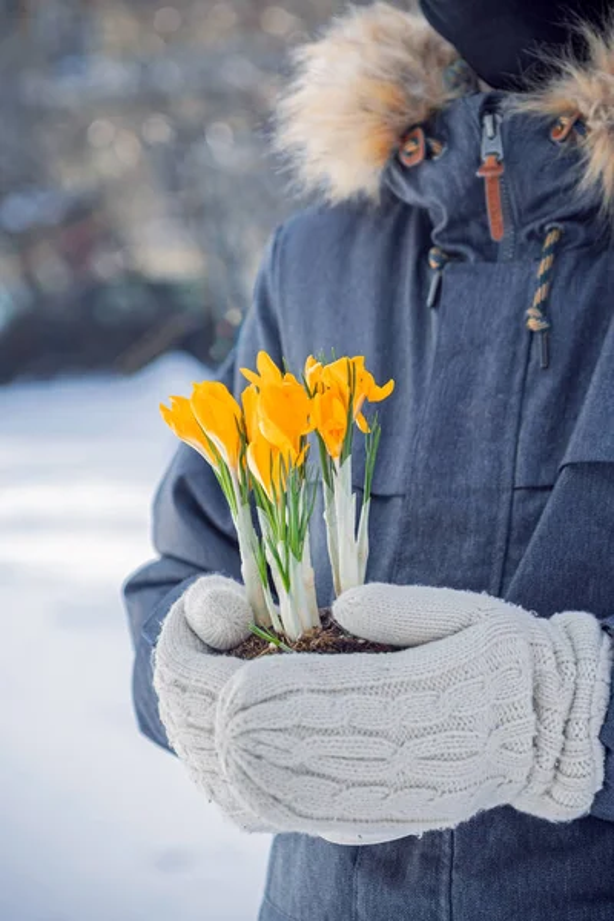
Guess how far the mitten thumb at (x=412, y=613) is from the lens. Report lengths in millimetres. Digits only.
887
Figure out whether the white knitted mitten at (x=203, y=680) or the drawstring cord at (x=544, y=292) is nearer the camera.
white knitted mitten
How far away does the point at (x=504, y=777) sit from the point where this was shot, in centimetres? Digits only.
90.6
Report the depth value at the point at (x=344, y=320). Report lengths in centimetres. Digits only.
114.3
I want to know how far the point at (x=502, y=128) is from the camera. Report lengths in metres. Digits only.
1.068
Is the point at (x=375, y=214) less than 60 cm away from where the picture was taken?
No.
